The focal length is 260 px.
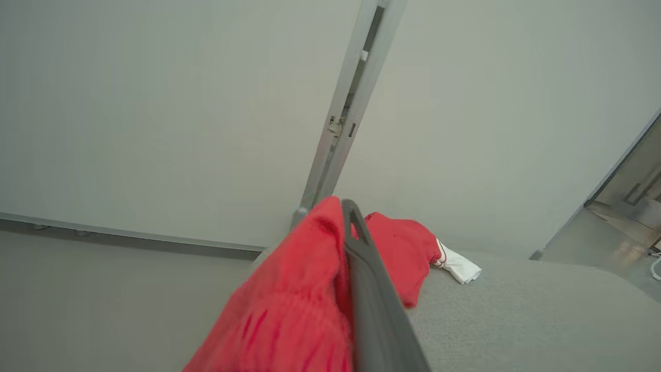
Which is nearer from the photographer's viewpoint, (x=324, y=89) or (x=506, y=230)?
(x=324, y=89)

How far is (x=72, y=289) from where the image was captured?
0.506 metres

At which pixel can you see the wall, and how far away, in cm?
[155, 103], 50.4 cm

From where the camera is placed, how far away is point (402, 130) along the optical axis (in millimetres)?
641

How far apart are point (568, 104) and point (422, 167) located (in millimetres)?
442

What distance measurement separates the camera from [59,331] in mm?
434

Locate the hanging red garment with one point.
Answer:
(288, 309)

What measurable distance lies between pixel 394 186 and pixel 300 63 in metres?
0.406

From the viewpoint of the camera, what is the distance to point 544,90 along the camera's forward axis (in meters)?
0.636

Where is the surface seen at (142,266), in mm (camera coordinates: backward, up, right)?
(-605, -201, -463)

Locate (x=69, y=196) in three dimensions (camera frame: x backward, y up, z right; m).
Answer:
(-0.552, -0.024, -0.600)

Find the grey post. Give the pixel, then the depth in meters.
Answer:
(341,124), 0.616 meters

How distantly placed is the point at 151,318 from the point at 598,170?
1.363 m

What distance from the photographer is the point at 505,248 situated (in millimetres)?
907

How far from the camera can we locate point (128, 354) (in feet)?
1.462

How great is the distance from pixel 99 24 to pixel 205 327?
623 millimetres

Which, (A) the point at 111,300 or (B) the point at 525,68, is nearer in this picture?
(A) the point at 111,300

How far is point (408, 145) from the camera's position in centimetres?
66.3

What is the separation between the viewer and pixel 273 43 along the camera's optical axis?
0.500m

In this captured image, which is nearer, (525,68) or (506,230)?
(525,68)
